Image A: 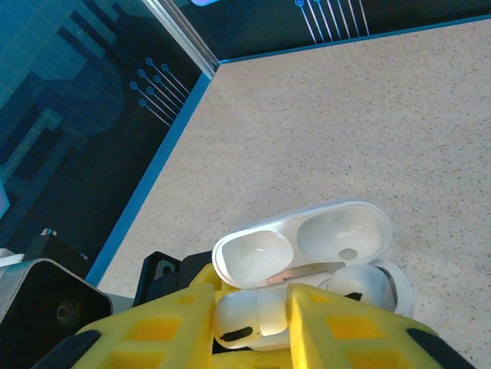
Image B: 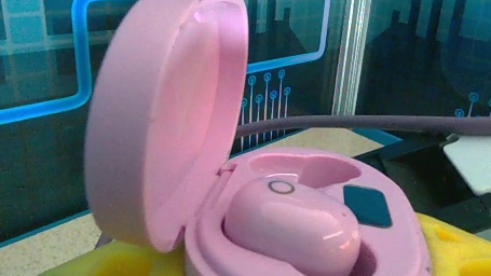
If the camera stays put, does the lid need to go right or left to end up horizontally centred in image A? left
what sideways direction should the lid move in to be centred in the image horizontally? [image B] right
